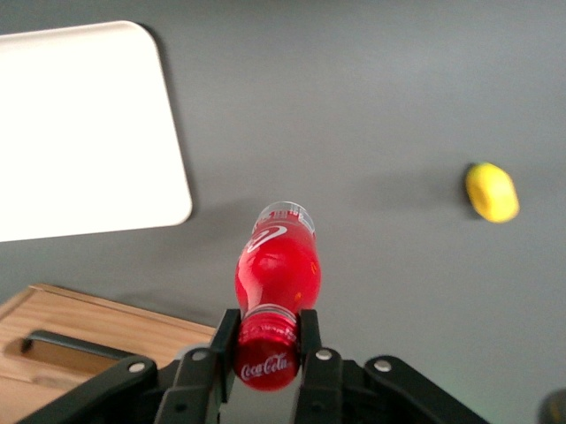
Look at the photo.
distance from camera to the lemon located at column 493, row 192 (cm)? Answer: 44.1 cm
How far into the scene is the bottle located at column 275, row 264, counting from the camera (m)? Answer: 0.178 m
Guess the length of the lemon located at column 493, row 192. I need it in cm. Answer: 8.6 cm
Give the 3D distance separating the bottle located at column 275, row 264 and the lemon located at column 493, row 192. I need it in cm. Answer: 38.4 cm
